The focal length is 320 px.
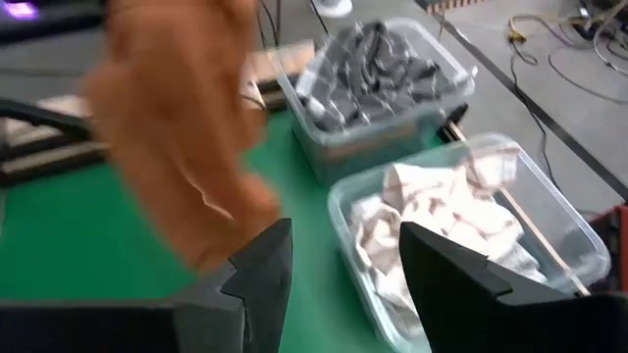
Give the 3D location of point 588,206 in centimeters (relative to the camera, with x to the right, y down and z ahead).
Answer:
(126.5, 13.4, 147.7)

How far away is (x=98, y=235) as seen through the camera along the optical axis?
1.524 feet

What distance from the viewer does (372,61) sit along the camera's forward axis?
1.514 ft

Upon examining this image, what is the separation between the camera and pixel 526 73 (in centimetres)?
196.3

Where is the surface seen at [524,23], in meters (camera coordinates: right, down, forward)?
(1.468, -1.108, 2.245)

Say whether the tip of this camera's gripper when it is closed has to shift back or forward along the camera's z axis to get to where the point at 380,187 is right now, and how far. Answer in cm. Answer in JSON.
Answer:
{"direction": "forward", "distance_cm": 25.4}

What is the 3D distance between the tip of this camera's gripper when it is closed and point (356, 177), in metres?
0.251

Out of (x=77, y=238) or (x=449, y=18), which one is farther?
(x=449, y=18)

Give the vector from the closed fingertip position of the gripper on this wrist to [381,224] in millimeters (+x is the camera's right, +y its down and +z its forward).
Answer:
(52, 28, 211)

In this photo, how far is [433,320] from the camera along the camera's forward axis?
0.082 meters

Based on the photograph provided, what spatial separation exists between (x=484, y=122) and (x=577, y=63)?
0.919 m

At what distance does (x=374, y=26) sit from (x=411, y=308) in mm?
378

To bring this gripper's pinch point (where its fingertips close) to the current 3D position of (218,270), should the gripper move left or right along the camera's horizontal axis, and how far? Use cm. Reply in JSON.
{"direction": "left", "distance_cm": 3.2}

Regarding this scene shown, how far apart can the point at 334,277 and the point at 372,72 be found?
30.2 cm

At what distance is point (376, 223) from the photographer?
0.322 m

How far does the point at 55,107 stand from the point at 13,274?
1.013 ft

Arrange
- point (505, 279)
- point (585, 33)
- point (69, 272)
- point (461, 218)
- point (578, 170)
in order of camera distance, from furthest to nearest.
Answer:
point (585, 33)
point (578, 170)
point (69, 272)
point (461, 218)
point (505, 279)

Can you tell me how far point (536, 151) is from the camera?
1642mm

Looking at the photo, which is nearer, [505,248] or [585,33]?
[505,248]

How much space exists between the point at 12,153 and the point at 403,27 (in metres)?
0.671

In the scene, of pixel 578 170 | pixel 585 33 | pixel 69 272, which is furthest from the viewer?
pixel 585 33

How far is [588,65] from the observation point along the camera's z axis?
2018 mm

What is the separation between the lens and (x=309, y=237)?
47.7 centimetres

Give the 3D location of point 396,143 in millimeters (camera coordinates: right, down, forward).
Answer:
(123, -54, 500)

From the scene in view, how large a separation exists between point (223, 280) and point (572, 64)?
2667 mm

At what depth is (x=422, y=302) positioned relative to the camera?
0.288 feet

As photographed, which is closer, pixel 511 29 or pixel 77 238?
pixel 77 238
